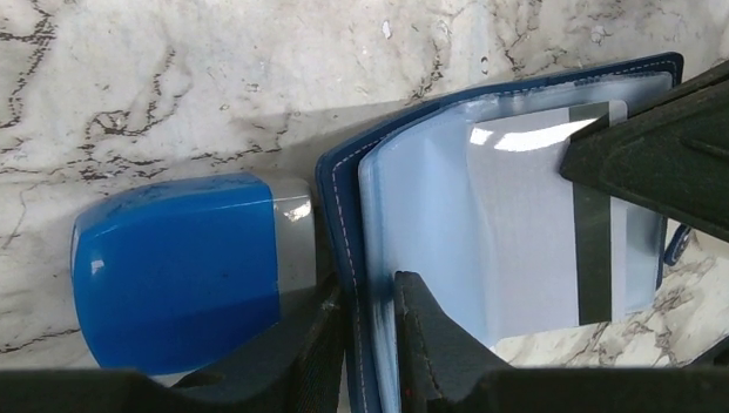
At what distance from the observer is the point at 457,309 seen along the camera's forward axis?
0.17m

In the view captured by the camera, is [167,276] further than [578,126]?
No

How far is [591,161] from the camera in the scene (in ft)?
0.53

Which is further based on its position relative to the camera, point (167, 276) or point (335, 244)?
point (335, 244)

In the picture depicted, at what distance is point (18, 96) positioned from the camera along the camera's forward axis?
10.8 centimetres

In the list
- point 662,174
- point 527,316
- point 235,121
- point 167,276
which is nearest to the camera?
point 167,276

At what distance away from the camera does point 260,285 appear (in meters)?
0.12

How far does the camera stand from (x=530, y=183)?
0.17 meters

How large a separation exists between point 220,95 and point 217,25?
0.054ft

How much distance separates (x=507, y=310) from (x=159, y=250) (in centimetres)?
12.6

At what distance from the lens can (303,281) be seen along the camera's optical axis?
0.13 m

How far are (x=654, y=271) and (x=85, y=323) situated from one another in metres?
0.19

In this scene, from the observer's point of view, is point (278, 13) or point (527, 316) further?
point (527, 316)

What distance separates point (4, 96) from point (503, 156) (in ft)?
0.43

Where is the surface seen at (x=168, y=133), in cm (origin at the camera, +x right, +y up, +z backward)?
(-4.6, 1.7, -12.4)

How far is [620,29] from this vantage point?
202 millimetres

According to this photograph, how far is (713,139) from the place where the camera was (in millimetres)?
143

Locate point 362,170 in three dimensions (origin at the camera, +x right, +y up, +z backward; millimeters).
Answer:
(0, 9, -131)

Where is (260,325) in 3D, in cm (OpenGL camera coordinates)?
(-2.5, -2.9, -12.4)

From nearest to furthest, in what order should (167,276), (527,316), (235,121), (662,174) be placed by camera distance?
1. (167,276)
2. (235,121)
3. (662,174)
4. (527,316)

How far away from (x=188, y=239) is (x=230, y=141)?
3.1cm

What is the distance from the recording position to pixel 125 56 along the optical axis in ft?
0.38

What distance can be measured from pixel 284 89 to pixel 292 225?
0.04 m
